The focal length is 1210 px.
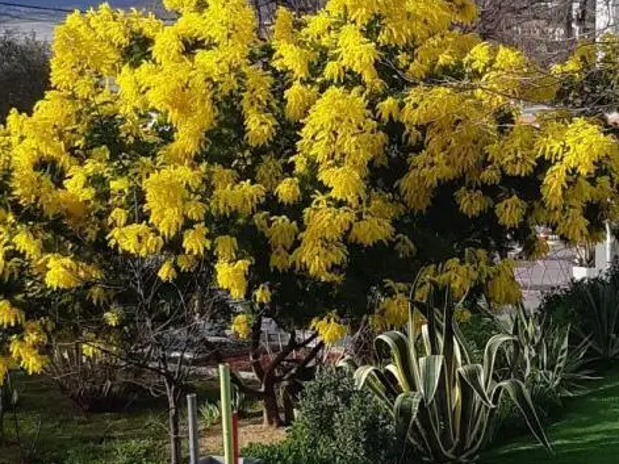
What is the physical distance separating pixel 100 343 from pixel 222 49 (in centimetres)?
239

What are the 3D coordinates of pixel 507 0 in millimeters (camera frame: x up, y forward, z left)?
(4225, 22005, -3622)

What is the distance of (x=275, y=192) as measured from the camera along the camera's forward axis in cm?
883

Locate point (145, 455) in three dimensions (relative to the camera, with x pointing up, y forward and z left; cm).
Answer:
(-184, 1011, 135)

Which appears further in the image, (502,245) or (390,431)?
(502,245)

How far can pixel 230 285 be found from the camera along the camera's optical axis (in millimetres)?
8072

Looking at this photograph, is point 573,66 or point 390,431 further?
point 573,66

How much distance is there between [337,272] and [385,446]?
146 centimetres

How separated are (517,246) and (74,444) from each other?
4.20 metres

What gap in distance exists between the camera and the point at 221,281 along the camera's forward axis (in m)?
8.09

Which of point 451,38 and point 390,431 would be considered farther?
point 451,38

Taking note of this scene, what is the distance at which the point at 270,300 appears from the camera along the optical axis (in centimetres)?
904

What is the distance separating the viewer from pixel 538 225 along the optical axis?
9508mm

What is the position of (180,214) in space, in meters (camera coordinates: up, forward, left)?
(0.12, 8.20, 0.86)

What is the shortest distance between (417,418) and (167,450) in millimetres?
2793

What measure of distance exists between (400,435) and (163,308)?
6.93ft

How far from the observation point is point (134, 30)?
9.72m

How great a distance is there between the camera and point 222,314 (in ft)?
31.9

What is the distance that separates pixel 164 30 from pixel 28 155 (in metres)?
1.46

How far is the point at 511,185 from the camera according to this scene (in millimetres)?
9391

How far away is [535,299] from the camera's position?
21633mm
